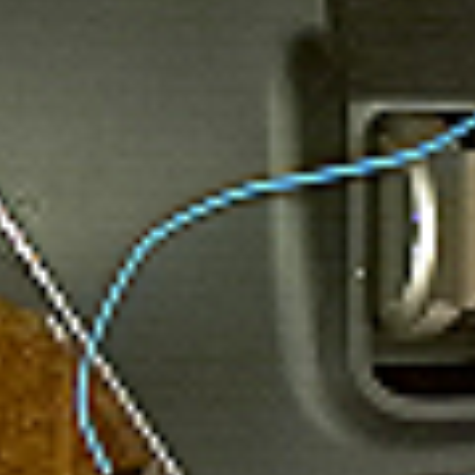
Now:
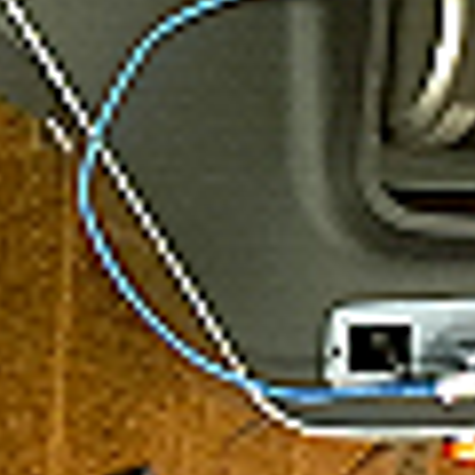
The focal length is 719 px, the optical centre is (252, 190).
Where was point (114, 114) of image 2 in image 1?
[107, 328]
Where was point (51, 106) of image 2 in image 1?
[46, 313]
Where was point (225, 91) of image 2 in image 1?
[215, 291]
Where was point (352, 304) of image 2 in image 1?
out of view
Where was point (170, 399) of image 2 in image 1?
out of view
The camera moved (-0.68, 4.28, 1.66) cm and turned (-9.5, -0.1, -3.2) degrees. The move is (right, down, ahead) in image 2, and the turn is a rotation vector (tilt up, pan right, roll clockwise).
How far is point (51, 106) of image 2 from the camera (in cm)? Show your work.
Same point in image 1: (46, 313)
Lens distortion: small
With the camera's turn undone = (46, 313) rotated by (9.5, 0.1, 3.2) degrees = (47, 181)
Parallax in y = 181 − 106 = 75 px
Pixels from centre = 181 − 190 = -9 px
Depth = (focal length × move down − pixels from centre × move ahead) ÷ parallax = (719 × 4.28 − (-9) × 1.66) ÷ 75 = (3077.32 − (-14.94)) ÷ 75 = 3092.26 ÷ 75 = 41.2 cm
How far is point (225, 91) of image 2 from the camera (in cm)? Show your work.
Same point in image 1: (215, 291)
Lens distortion: small
With the camera's turn undone = (215, 291) rotated by (9.5, 0.1, 3.2) degrees = (214, 169)
Parallax in y = 169 − 91 = 78 px
Pixels from centre = 169 − 190 = -21 px
Depth = (focal length × move down − pixels from centre × move ahead) ÷ parallax = (719 × 4.28 − (-21) × 1.66) ÷ 78 = (3077.32 − (-34.86)) ÷ 78 = 3112.18 ÷ 78 = 39.9 cm
